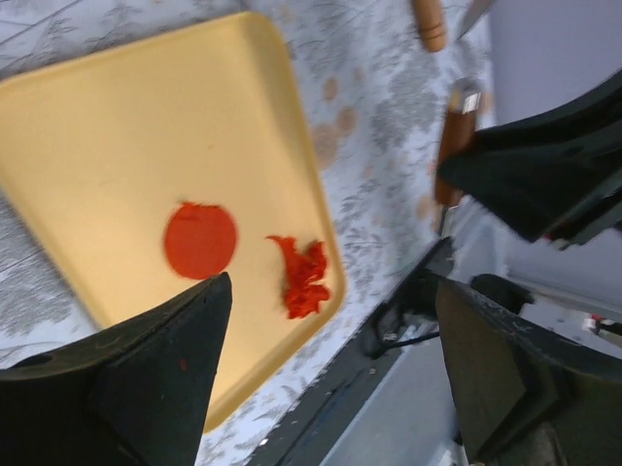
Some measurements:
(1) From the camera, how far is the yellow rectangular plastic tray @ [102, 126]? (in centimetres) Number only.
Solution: 27.2
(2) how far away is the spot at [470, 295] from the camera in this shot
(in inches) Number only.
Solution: 4.6
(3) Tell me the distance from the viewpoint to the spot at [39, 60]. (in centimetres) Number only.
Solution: 24.6
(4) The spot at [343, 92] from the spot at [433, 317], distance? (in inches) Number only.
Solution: 13.0
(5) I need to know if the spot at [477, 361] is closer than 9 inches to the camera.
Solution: Yes.
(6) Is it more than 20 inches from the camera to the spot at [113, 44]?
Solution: No.
